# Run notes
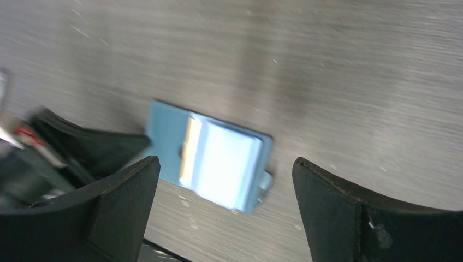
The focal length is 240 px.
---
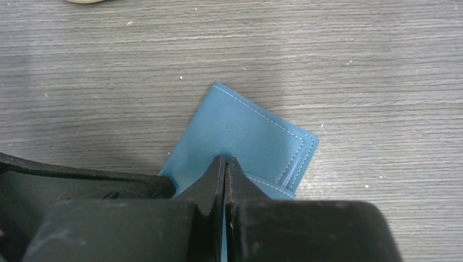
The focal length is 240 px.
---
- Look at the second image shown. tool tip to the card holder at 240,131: 2.2 centimetres
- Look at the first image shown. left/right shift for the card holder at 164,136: left 8.0 centimetres
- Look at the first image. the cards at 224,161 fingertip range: 12.9 centimetres
